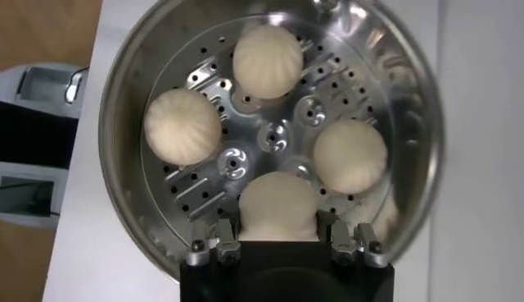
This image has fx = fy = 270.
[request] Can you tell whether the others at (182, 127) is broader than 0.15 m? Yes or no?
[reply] No.
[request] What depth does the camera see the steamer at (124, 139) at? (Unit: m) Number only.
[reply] 0.247
